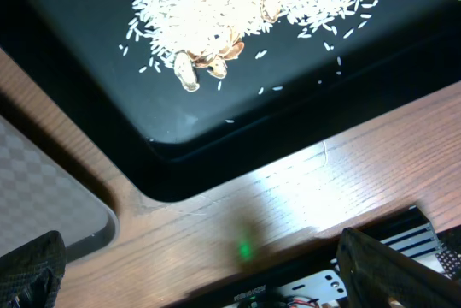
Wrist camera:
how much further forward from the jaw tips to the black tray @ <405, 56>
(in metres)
Something like 0.121 m.
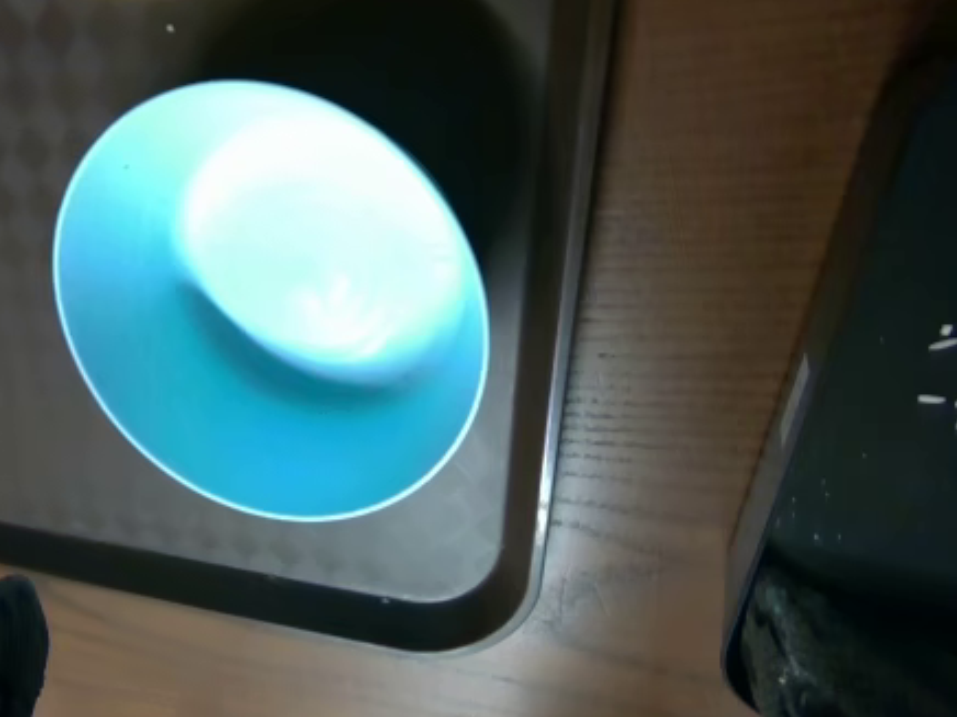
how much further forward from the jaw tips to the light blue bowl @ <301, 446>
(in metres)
Something like 0.125 m.
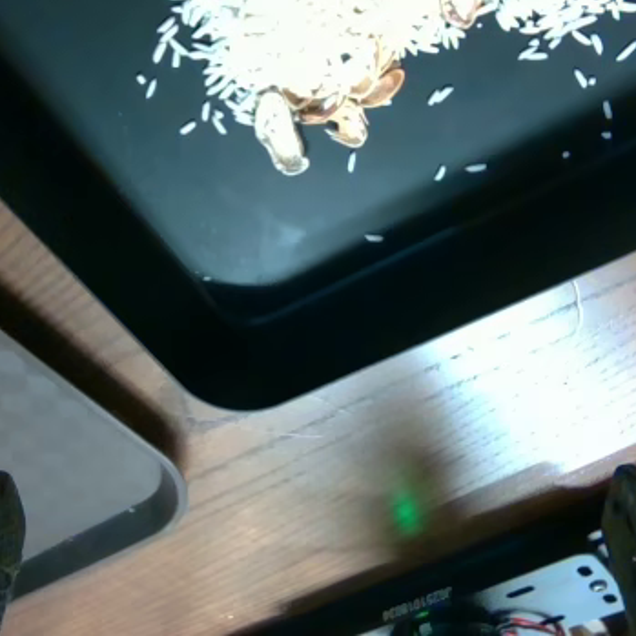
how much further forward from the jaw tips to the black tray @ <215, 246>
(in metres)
Something like 0.136 m.
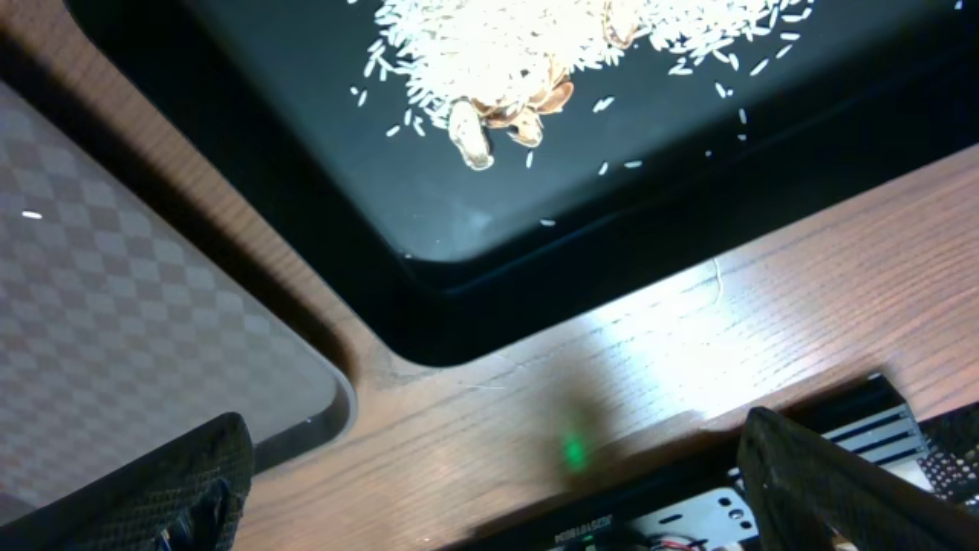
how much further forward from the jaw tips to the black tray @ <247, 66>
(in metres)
Something like 0.121 m.
